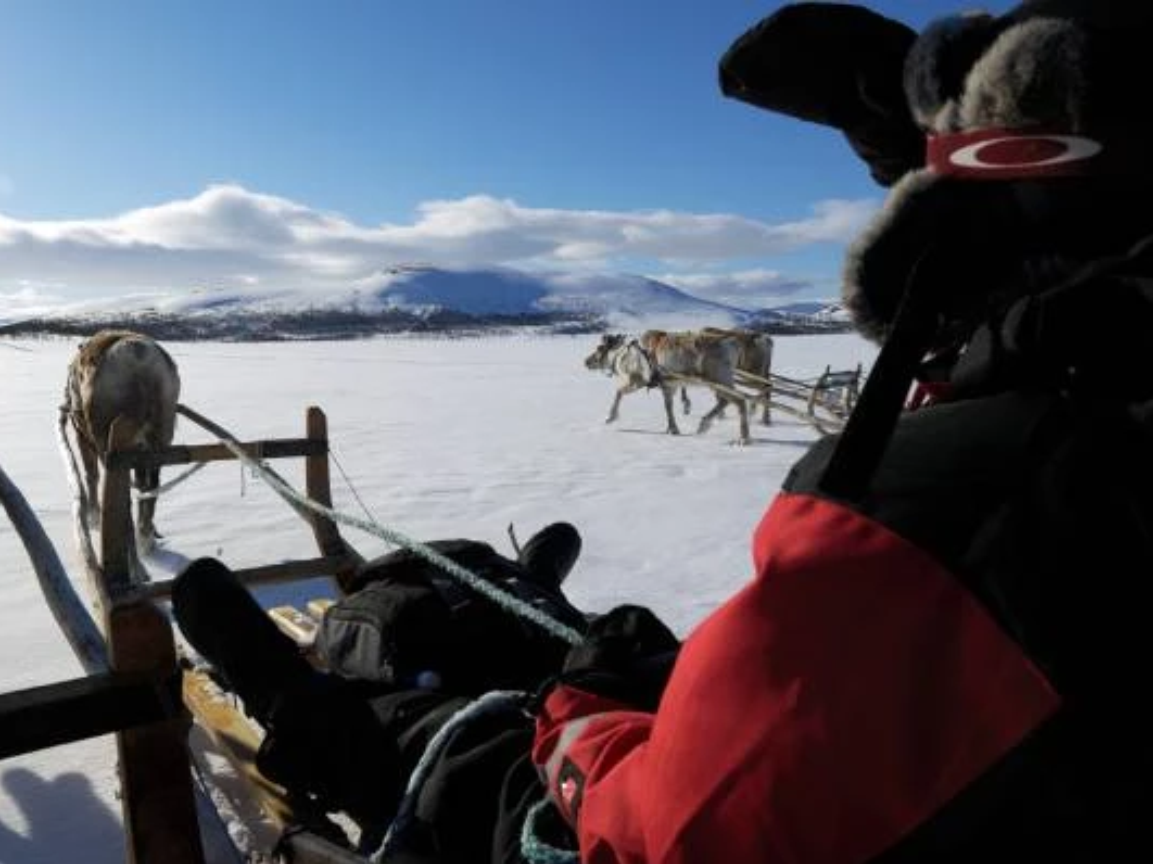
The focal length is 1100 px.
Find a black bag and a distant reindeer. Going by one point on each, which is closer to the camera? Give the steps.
Black bag: at (441, 626), depth ≈ 165.9 cm
Distant reindeer: at (122, 411), depth ≈ 477.0 cm
Depths: 165.9 < 477.0
Closer to the camera: black bag
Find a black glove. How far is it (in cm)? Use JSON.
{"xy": [624, 658], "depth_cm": 126.8}
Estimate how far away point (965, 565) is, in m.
0.790
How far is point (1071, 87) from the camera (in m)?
0.862
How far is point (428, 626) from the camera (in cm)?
165.2
